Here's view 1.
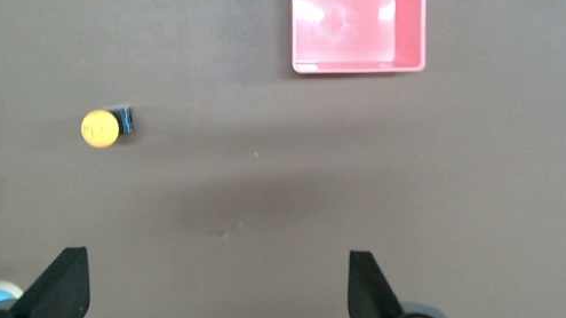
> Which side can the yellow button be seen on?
Left.
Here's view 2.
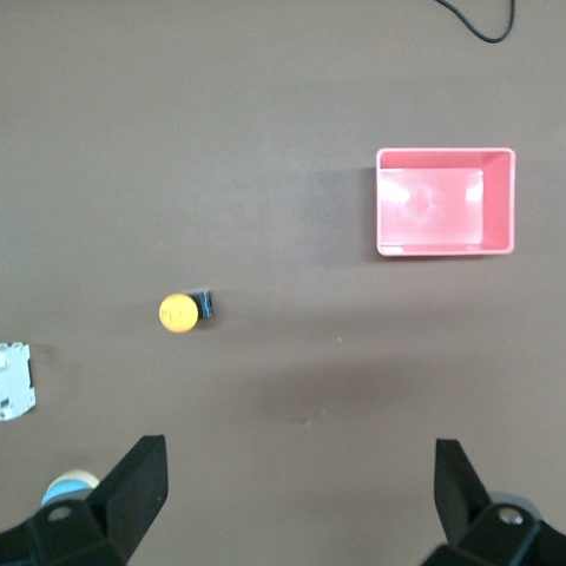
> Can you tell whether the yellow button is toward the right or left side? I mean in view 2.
Left.
